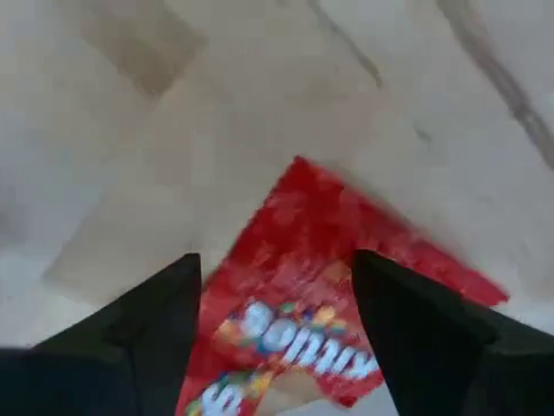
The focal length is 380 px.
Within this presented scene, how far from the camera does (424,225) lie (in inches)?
4.47

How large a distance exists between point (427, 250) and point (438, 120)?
0.138 feet

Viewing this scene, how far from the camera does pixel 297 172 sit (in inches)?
3.79

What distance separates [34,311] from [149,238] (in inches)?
1.82

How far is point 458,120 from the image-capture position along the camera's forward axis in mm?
96

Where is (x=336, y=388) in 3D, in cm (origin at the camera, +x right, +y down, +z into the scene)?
(2.3, 7.0, 14.7)

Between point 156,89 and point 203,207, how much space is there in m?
0.03

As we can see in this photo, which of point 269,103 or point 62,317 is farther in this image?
point 62,317

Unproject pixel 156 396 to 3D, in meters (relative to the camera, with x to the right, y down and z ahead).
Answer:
(-0.021, 0.033, 0.064)

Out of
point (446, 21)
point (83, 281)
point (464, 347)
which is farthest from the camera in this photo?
point (83, 281)

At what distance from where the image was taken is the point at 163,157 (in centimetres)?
8.8

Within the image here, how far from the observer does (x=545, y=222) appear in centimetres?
12.1

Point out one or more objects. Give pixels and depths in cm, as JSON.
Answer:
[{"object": "red candy packet", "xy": [341, 288], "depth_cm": 12.0}]

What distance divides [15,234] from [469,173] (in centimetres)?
12.3

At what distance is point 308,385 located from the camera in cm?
14.8

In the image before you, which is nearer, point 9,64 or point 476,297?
point 9,64

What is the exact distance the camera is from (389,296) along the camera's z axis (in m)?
0.09

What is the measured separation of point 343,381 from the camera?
14.4 cm
